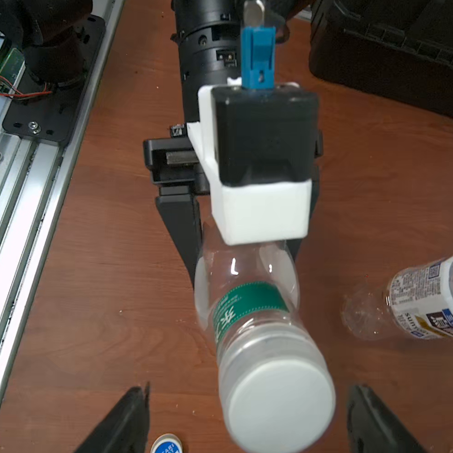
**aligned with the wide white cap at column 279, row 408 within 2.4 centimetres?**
Yep

